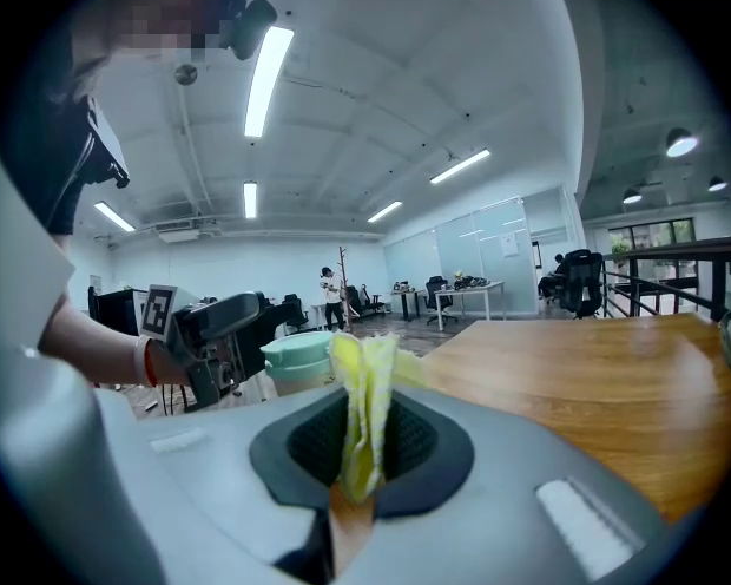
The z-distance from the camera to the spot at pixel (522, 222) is 2.74 metres.
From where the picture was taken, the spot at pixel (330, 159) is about 3.21 metres away.
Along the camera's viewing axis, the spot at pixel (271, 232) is 4.13 metres out.
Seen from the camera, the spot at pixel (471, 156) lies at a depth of 2.25 metres.
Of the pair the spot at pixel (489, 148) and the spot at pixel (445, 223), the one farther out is the spot at pixel (445, 223).
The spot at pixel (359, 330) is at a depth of 4.12 metres.
